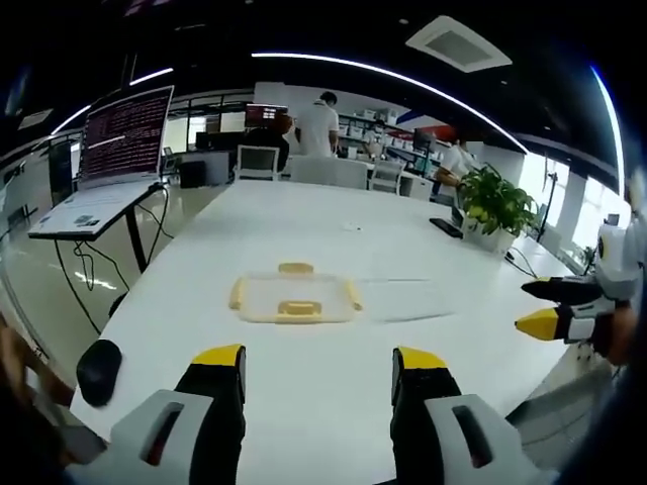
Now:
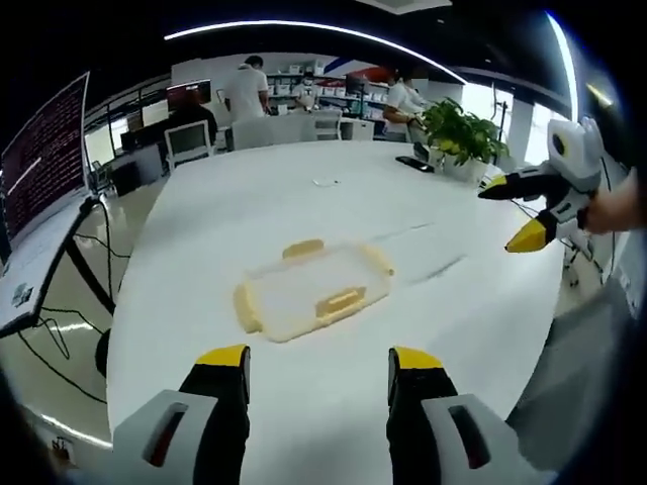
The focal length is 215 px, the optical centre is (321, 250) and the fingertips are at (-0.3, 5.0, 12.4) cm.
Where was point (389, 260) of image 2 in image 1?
[359, 296]
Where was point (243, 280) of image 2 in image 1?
[243, 276]
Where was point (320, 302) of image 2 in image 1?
[282, 302]
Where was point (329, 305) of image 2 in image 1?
[288, 307]
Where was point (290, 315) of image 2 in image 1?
[262, 308]
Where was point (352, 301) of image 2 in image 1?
[309, 311]
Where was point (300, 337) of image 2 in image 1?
[264, 324]
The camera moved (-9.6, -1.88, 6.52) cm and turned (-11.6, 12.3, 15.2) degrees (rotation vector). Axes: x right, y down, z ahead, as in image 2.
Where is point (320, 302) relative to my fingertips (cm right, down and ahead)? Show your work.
Same point in image 1: (282, 302)
Lens distortion: small
With the camera's turn undone = (282, 302) rotated by (11.6, -12.3, -15.2) degrees = (244, 274)
Disparity in x = 244 - 320 = -76 px
Pixels from centre = 244 - 321 = -77 px
Depth = (focal length * move right - pixels from centre * move ahead) / disparity = (215 * (-9.6) - (-77) * 6.52) / (-76) = (-2064 - (-502.04)) / (-76) = -1561.96 / (-76) = 20.6 cm
Right of the camera ~ 0.0 cm
Down from the camera ~ 5.1 cm
From the fingertips = (right, down, depth) - fingertips = (0.0, 5.1, 20.6) - (-0.3, 5.0, 12.4) = (0.3, 0.1, 8.2) cm
Between the fingers? no
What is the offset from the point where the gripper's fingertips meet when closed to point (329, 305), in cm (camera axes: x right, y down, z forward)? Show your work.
Same point in image 1: (288, 307)
Lens distortion: small
With the camera's turn undone = (288, 307) rotated by (11.6, -12.3, -15.2) degrees = (252, 277)
Disparity in x = 252 - 329 = -77 px
Pixels from centre = 252 - 321 = -69 px
Depth = (focal length * move right - pixels from centre * move ahead) / disparity = (215 * (-9.6) - (-69) * 6.52) / (-77) = (-2064 - (-449.88)) / (-77) = -1614.12 / (-77) = 21.0 cm
Right of the camera ~ 0.8 cm
Down from the camera ~ 5.5 cm
From the fingertips = (right, down, depth) - fingertips = (0.8, 5.5, 21.0) - (-0.3, 5.0, 12.4) = (1.1, 0.5, 8.6) cm
Between the fingers? no
